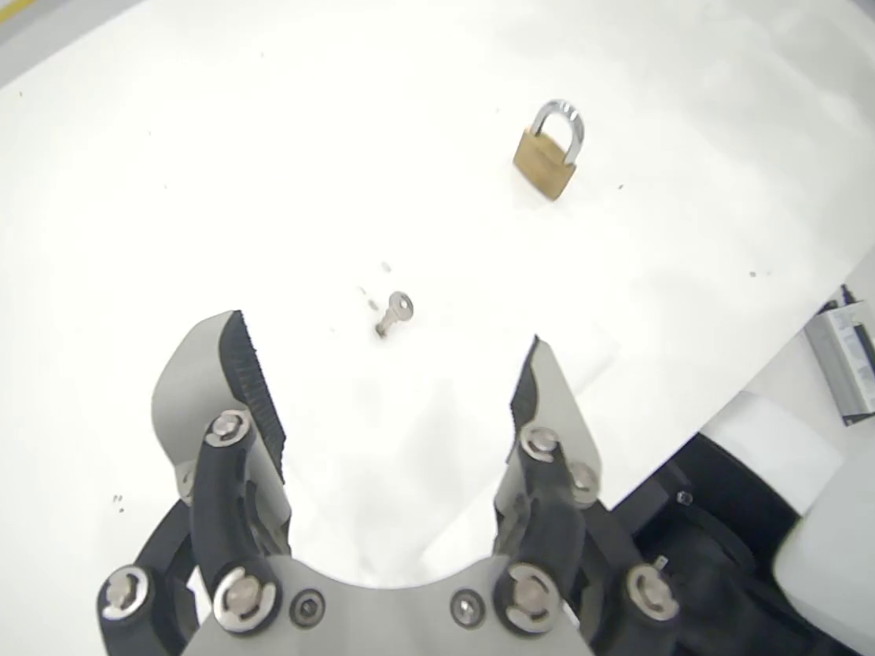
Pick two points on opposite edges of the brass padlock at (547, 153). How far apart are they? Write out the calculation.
Physical size ≈ 5.7 cm
Endpoints: (530, 181), (576, 111)
Size in pixels = √((576 - 530)² + (181 - 111)²) = 84 px
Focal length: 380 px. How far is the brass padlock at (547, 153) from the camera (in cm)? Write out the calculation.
Depth = focal length × physical size / size in pixels = 380 × 5.7 / 84 = 25.8 cm
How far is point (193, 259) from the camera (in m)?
0.27
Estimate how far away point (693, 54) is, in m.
0.31
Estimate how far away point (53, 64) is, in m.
0.32
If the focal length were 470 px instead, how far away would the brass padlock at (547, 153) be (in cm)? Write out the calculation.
Depth = focal length × physical size / size in pixels = 470 × 5.7 / 84 = 31.9 cm
